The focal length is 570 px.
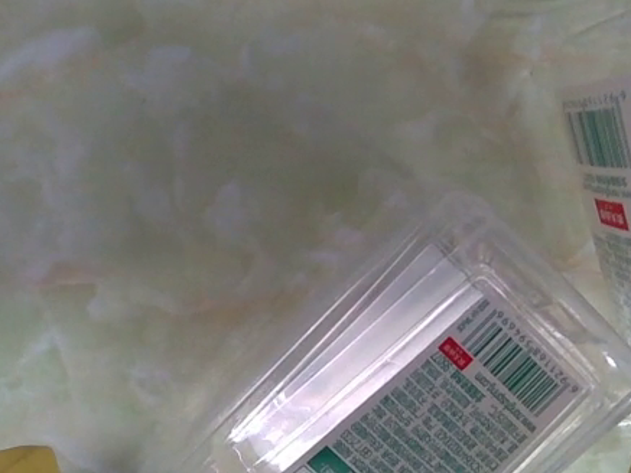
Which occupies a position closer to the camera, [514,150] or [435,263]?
[435,263]

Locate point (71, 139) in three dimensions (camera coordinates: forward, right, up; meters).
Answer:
(0.151, -0.064, 0.025)

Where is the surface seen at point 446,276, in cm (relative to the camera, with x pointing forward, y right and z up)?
(10.0, 2.3, -0.7)

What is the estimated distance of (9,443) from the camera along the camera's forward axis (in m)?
0.160

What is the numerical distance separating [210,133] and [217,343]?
57 millimetres

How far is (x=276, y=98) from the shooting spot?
0.490 ft

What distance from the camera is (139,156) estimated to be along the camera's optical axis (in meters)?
0.151

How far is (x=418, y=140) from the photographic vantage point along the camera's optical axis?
150 millimetres

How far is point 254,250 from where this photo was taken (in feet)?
0.505

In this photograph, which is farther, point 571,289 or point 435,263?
point 571,289

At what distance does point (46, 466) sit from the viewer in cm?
9.0

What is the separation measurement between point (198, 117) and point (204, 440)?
0.090m

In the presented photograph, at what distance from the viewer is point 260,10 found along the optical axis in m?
0.147

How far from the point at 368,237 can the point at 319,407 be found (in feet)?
0.204

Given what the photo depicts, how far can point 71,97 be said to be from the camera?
0.492 ft

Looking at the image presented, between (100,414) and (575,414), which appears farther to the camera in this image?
(100,414)

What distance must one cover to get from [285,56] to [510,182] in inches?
2.67

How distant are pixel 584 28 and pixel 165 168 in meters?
0.115

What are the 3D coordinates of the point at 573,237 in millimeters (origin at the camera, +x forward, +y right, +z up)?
(152, 71, 0)

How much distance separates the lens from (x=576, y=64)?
5.80 inches

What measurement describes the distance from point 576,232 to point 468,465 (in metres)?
0.081
